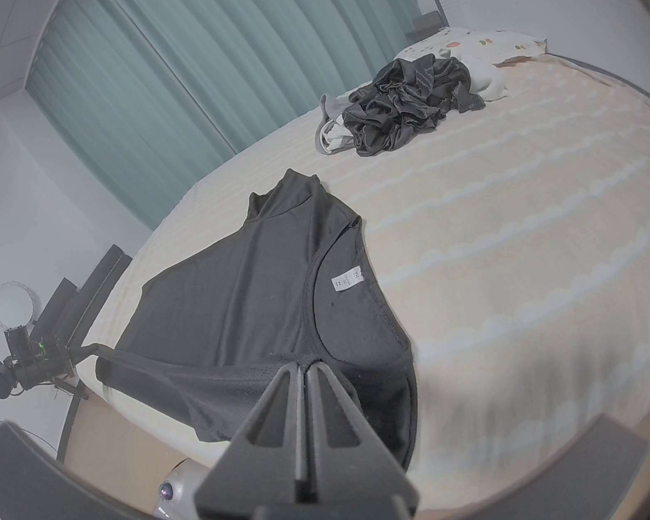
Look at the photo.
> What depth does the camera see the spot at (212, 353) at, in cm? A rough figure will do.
~23cm
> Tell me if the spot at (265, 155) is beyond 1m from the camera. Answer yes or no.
No
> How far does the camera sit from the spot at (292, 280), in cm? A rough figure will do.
~26cm
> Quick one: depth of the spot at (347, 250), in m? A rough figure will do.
~0.25m
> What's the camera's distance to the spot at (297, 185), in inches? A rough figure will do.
~16in
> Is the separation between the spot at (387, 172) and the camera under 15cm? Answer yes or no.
No
